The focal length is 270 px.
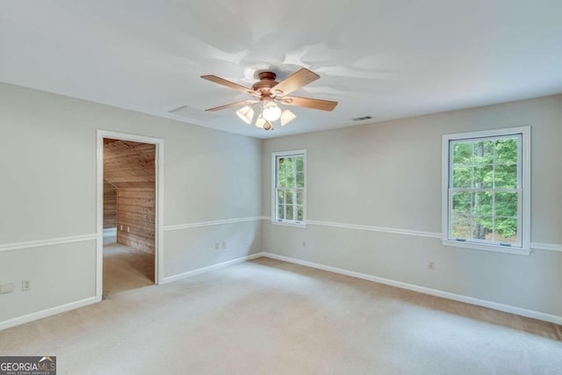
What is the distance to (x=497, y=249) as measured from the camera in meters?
3.29

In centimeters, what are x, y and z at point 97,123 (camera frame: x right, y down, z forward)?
(-231, -80, 338)

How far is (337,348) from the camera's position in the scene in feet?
8.07

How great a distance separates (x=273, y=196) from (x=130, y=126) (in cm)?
289

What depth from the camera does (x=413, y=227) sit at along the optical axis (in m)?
3.94

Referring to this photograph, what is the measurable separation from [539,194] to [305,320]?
301cm

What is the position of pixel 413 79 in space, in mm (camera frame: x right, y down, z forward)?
(1267, -1036, 2584)

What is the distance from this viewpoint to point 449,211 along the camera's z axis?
3.66 m

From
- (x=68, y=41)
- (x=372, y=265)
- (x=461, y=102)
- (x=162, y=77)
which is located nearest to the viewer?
(x=68, y=41)

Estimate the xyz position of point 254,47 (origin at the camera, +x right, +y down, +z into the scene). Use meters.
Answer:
(-0.20, -1.04, 2.01)

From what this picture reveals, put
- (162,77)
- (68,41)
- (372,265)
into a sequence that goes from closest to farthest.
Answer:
(68,41) → (162,77) → (372,265)

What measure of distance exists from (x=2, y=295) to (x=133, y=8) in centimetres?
313

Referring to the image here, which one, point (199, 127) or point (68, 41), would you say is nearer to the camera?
point (68, 41)

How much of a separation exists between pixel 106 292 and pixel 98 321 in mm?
936

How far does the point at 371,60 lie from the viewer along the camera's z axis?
2.20m

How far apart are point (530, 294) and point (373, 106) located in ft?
9.33

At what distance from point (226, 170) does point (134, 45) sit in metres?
3.15

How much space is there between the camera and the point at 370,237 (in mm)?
4348

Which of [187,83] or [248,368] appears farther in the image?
[187,83]

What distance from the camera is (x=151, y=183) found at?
5.58m

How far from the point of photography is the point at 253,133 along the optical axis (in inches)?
207

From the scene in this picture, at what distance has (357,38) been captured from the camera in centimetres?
186

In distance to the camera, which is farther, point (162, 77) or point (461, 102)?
point (461, 102)
